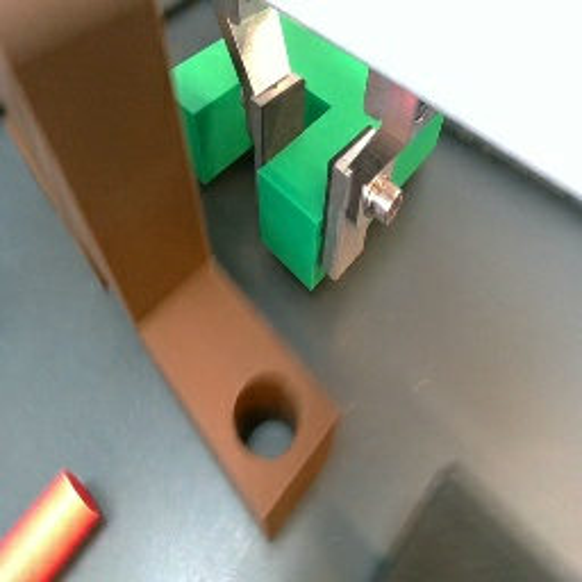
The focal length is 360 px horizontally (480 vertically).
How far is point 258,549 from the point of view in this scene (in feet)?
0.374

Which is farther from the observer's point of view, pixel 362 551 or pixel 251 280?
pixel 251 280

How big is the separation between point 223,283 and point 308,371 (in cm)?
4.4

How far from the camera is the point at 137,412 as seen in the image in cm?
13.4

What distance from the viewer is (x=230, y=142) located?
0.195 meters

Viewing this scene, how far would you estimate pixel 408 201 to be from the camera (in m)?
0.184

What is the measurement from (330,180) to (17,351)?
0.449 feet

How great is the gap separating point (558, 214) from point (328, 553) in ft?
0.558

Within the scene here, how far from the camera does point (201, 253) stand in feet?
0.396

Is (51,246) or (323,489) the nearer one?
(323,489)

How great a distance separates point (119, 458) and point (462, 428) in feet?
0.411

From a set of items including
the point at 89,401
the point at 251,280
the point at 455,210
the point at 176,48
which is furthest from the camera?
the point at 176,48

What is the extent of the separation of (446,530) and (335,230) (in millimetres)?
79

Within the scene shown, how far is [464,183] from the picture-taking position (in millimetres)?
191

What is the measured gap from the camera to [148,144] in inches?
3.47

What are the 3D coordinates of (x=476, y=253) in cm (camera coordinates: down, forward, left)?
(-1.4, 16.9, -9.2)

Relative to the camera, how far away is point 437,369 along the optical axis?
142 mm

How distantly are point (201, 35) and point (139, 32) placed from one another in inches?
8.51

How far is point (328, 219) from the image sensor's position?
0.434 ft

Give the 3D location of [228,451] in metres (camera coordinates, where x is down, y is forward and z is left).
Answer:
(0.032, 0.097, 0.015)

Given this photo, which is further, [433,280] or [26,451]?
[433,280]

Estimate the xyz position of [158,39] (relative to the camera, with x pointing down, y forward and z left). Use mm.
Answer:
(-42, 78, 28)

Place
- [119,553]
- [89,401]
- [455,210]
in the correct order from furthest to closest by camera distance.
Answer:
[455,210], [89,401], [119,553]
